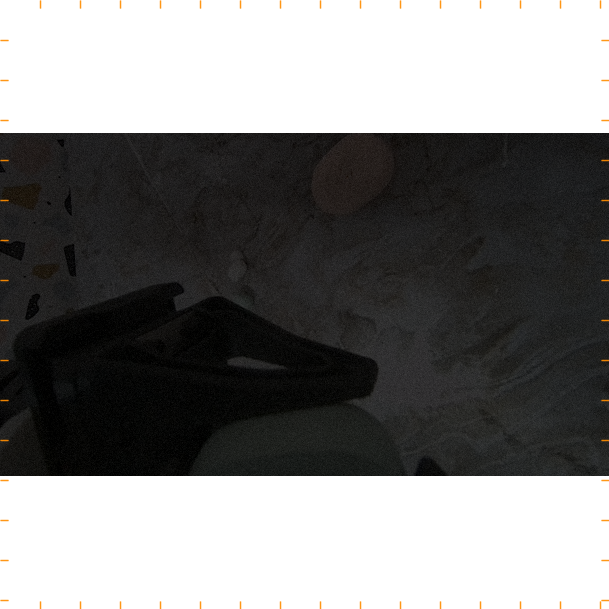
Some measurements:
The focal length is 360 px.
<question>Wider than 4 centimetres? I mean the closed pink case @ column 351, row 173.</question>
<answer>Yep.</answer>
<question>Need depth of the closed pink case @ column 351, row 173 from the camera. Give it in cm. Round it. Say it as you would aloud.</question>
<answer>Twenty-four centimetres.</answer>
